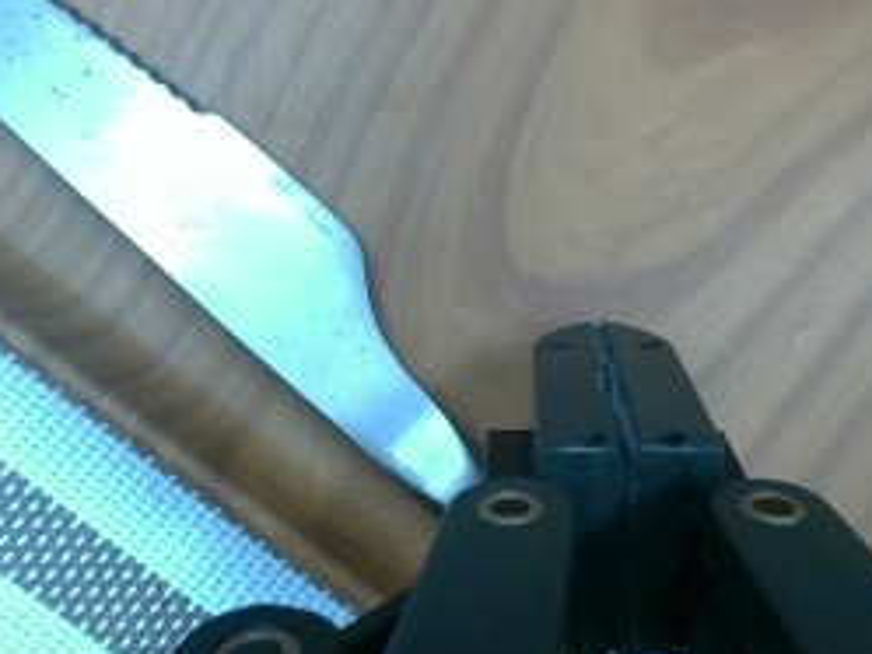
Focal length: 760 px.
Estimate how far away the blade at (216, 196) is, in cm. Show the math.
Physical span ~ 2.0 cm
Opposite edges: (158, 260), (258, 152)
Span in the image = sqrt((258 - 158)**2 + (260 - 152)**2) = 147 px
Distance from the camera = focal length * physical span / span in the image = 760 * 2.0 / 147 = 10.3 cm
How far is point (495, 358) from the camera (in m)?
0.109
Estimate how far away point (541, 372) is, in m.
0.091
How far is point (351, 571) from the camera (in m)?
0.102
